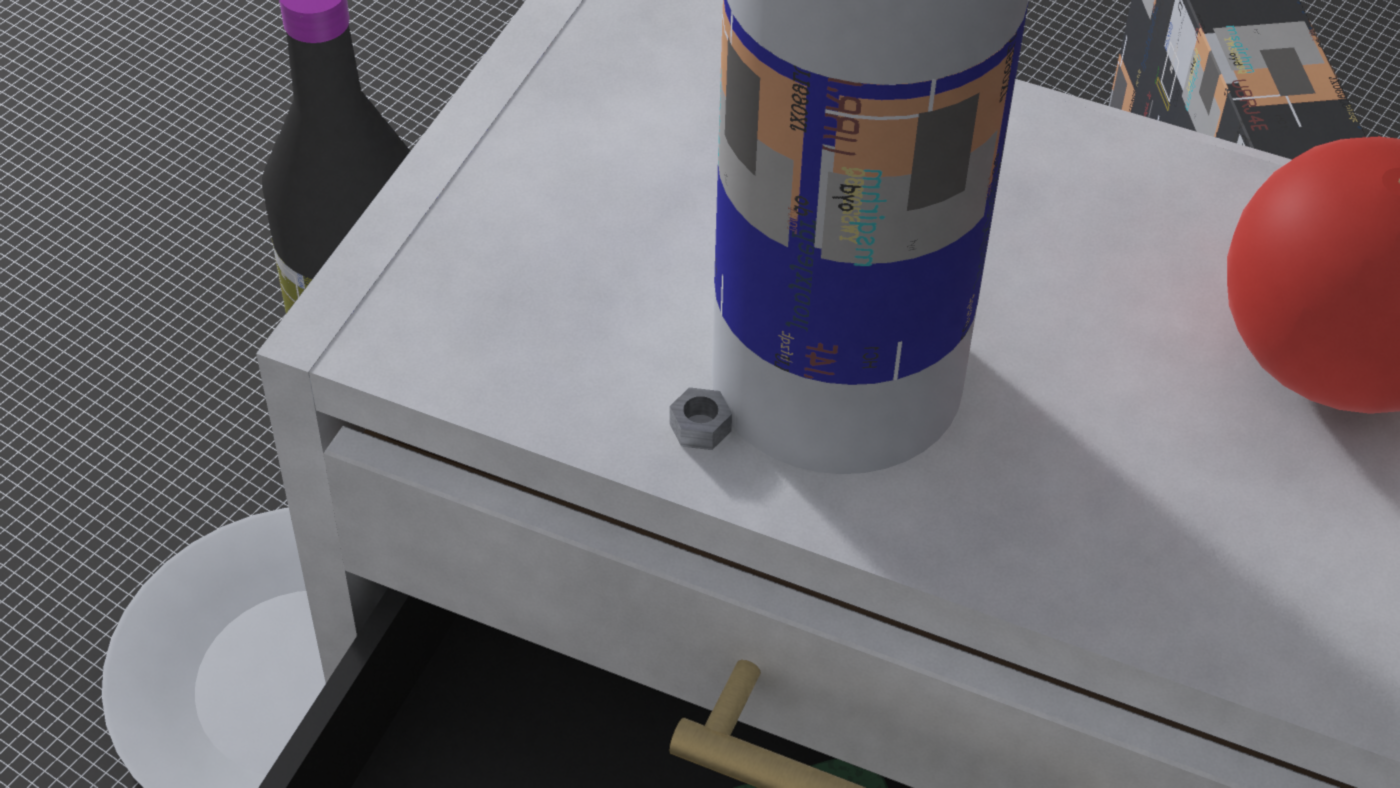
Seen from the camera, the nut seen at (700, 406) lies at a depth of 64.4 cm.
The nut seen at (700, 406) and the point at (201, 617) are 54.3 cm apart.
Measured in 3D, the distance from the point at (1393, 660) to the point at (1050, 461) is 11.0 cm.
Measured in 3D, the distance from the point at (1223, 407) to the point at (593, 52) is 25.0 cm.
